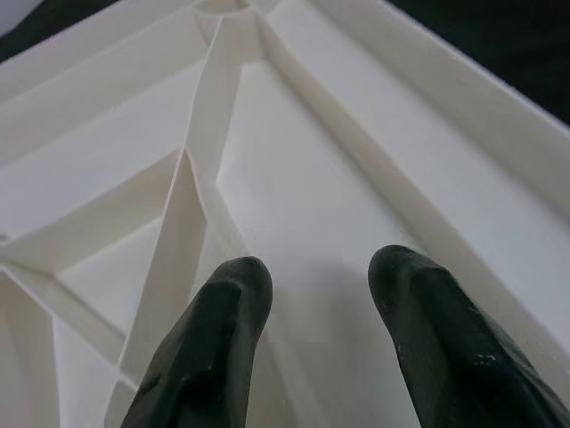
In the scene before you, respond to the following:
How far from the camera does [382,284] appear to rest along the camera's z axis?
92 mm

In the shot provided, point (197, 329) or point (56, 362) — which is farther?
point (56, 362)

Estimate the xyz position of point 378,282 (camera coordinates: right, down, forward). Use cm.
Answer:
(2.4, 1.8, 9.5)

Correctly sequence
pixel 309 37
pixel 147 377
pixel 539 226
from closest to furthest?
pixel 147 377
pixel 539 226
pixel 309 37

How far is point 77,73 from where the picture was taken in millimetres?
178

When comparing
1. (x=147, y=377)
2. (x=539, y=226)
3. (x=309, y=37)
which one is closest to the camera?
(x=147, y=377)

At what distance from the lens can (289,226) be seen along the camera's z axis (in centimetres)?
14.1

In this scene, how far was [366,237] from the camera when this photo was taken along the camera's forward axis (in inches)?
5.50

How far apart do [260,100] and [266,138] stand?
2.6cm

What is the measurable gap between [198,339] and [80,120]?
16.3cm

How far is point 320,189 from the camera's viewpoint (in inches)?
5.78

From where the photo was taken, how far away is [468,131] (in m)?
0.130

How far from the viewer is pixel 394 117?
140mm

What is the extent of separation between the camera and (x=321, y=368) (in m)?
0.112

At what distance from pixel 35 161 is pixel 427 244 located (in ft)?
0.622

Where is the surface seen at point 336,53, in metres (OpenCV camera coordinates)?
(0.022, -0.071, 0.162)

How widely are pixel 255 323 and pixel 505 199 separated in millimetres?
105

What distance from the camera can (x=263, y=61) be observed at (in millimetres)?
183

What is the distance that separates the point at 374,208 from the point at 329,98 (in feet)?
0.171

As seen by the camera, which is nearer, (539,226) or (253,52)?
(539,226)

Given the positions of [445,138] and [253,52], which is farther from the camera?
[253,52]

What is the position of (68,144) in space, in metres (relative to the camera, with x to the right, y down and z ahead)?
(-0.115, -0.036, 0.189)
